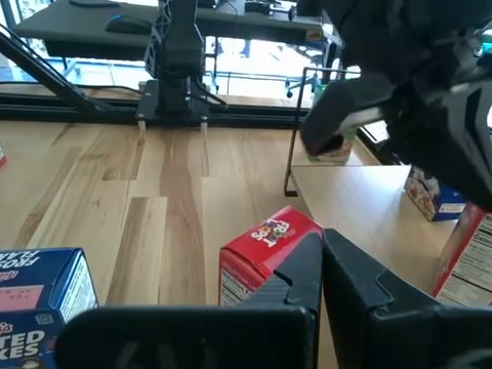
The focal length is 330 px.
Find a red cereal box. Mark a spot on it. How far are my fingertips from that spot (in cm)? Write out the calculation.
Where the fingertips would meet: at (323, 241), depth ≈ 10.9 cm
Red cereal box: at (251, 256), depth ≈ 20.5 cm
Forward = object depth − fingertip depth = 20.5 − 10.9 = 9.6 cm
Right of the fingertips ≈ -3.5 cm
Down from the fingertips ≈ 2.6 cm
Straight-line distance = √(forward² + right² + down²) = √(9.6² + (-3.5)² + 2.6²) = 10.5 cm
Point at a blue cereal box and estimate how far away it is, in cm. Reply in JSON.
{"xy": [24, 288], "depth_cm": 16.4}
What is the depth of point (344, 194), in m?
0.427
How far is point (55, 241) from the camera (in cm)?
34.7
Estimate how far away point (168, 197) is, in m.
0.437
